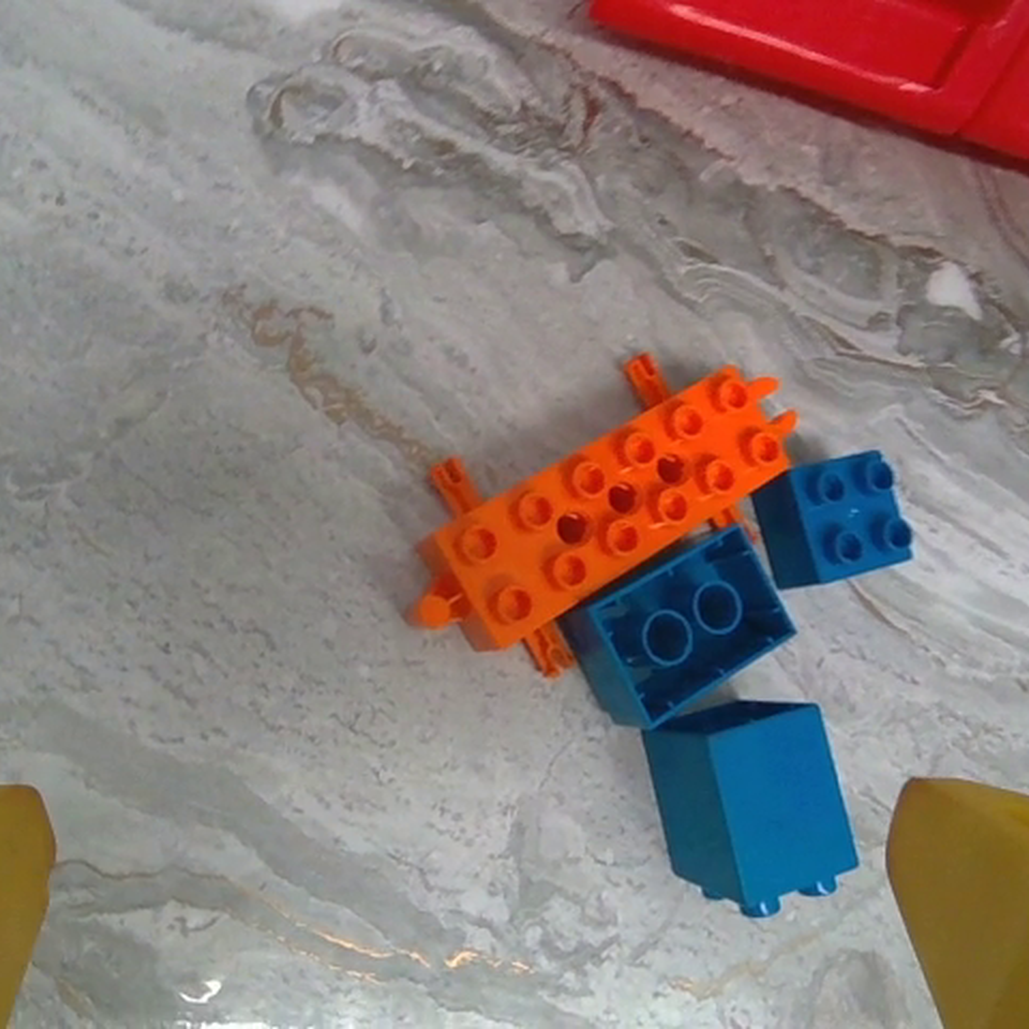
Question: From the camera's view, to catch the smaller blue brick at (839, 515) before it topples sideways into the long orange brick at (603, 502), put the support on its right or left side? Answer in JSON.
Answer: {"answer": "left"}

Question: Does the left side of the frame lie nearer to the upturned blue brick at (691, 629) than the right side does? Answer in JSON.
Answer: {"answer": "no"}

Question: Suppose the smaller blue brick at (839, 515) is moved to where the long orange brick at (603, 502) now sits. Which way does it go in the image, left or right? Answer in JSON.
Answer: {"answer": "left"}

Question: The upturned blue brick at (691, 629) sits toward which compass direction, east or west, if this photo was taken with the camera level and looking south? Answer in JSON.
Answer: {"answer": "west"}

